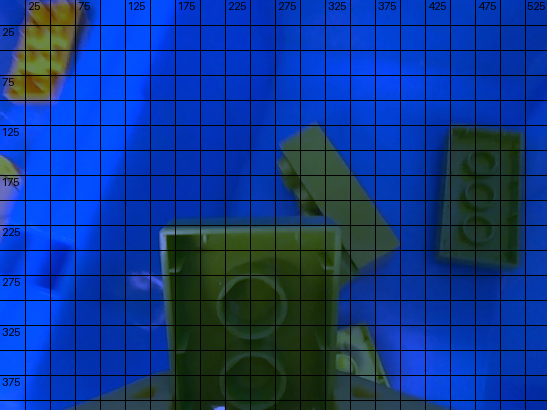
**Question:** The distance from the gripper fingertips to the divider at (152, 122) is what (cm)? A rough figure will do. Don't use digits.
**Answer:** Seven centimetres

